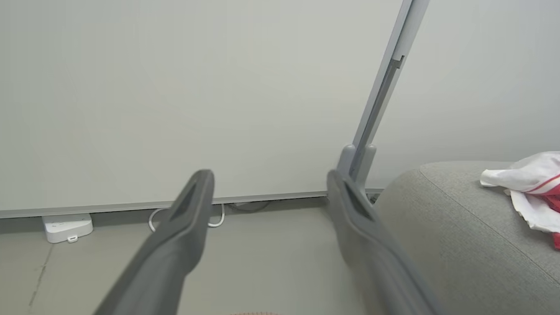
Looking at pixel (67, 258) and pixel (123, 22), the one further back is pixel (67, 258).
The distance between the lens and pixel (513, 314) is 38.8 centimetres.
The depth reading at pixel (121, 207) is 71.0 centimetres.
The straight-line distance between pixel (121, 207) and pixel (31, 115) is 26.7 centimetres.
